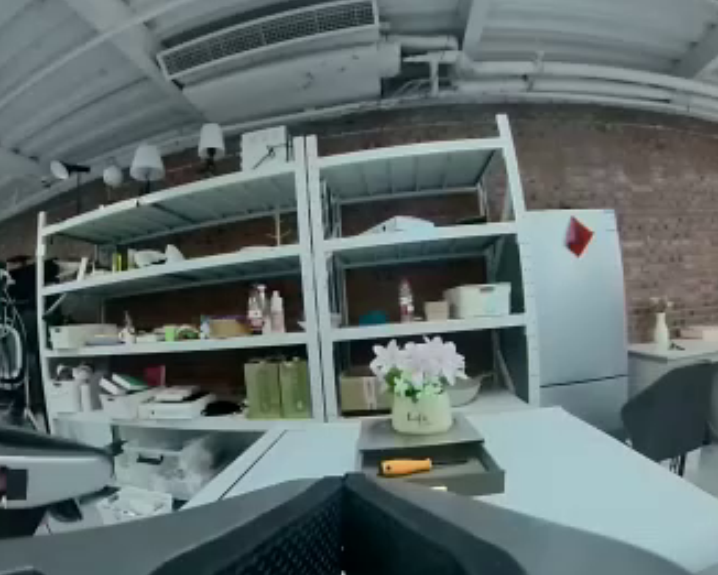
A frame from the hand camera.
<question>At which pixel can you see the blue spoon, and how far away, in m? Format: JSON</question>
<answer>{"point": null, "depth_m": null}</answer>
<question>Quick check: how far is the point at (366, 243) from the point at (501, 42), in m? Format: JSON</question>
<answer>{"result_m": 1.84}</answer>
